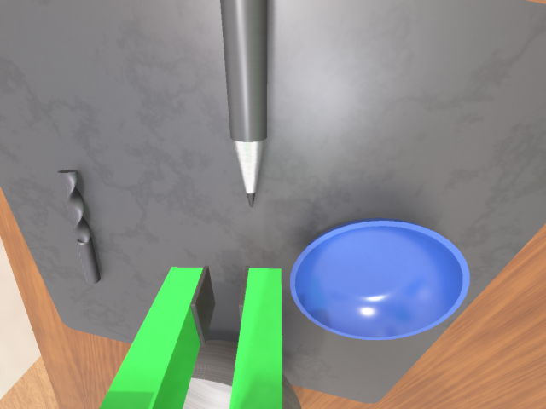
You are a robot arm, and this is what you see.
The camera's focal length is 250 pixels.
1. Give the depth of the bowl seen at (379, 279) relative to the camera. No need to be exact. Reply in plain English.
The bowl seen at (379, 279) appears at a camera distance of 16cm.
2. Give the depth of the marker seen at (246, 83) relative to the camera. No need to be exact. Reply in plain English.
The marker seen at (246, 83) appears at a camera distance of 10cm.
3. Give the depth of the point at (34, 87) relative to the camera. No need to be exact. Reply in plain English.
The point at (34, 87) appears at a camera distance of 14cm.
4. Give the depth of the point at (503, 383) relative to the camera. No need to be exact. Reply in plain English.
The point at (503, 383) appears at a camera distance of 21cm.
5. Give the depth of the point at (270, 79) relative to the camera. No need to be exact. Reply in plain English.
The point at (270, 79) appears at a camera distance of 12cm.
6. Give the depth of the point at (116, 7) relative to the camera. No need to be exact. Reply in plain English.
The point at (116, 7) appears at a camera distance of 11cm.
